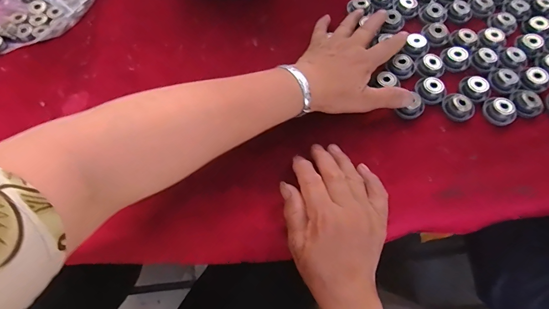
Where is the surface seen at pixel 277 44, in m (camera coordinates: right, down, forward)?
(0.003, -0.137, 0.416)

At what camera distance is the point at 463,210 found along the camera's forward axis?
0.34 meters

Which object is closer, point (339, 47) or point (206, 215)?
point (206, 215)

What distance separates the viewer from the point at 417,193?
1.071ft

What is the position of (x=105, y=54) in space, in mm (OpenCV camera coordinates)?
(-208, -123, 408)

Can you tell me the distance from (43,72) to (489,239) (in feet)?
2.66

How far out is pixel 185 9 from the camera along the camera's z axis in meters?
0.44

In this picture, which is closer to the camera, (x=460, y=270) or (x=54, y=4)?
(x=54, y=4)

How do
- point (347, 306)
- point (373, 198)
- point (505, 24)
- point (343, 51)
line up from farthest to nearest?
1. point (505, 24)
2. point (343, 51)
3. point (373, 198)
4. point (347, 306)

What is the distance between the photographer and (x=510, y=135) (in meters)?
0.36

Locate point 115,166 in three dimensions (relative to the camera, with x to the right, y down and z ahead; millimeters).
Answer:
(-106, 8, 221)

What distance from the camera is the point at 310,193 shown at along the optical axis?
0.972ft

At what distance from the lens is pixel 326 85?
331 mm

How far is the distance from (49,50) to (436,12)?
48.4 centimetres

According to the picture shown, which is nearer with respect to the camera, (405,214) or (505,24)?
(405,214)

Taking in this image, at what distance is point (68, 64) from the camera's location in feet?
1.31

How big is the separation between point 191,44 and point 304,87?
0.604 ft

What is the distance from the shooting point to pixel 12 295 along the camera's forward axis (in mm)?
173

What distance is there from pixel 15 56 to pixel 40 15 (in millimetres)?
64

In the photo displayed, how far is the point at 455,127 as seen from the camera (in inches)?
14.37

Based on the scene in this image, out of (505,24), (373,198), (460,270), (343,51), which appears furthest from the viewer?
(460,270)

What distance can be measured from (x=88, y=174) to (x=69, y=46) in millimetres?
283

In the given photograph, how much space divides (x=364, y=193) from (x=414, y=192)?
0.185 feet
